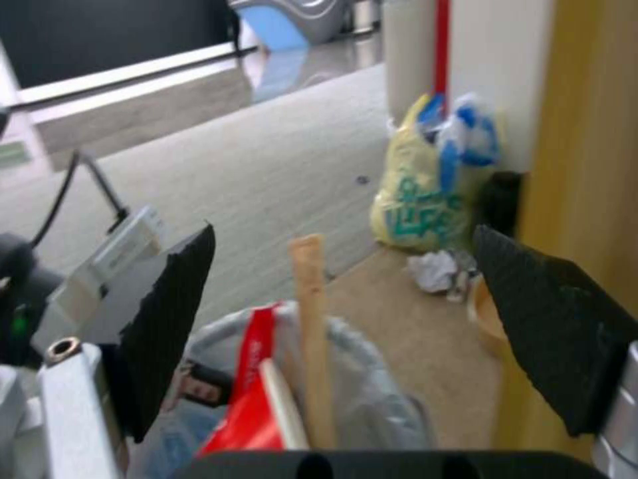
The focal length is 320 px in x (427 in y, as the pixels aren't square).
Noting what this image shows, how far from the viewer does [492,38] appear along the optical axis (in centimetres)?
81.1

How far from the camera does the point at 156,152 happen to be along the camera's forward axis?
1.90 metres

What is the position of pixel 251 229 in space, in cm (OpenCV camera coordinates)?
(-25.1, -2.6, 117.0)

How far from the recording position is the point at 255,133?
200.9cm

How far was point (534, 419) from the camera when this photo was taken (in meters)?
0.24

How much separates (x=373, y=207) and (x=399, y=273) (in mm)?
193

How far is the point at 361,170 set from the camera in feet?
4.72

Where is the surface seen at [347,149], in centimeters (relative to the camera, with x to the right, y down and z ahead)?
(14.0, -34.4, 165.6)

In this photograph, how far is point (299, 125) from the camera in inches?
80.42

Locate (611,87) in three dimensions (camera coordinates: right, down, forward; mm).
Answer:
(146, -57, 160)

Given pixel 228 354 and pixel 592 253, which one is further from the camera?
pixel 228 354

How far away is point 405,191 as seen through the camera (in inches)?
34.38

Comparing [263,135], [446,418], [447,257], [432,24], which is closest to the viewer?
[446,418]

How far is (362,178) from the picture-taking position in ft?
4.50

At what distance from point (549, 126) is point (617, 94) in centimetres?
2.9

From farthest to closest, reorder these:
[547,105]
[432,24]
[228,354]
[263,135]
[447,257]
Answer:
[263,135] > [432,24] > [447,257] > [228,354] > [547,105]

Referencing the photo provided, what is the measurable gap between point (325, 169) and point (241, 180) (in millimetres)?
391

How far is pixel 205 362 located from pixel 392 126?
137.5 centimetres

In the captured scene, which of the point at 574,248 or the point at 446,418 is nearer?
the point at 574,248

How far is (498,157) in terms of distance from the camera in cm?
76.3

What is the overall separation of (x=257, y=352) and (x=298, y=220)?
0.98 metres

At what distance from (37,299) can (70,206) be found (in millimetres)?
1535

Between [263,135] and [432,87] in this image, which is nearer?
[432,87]
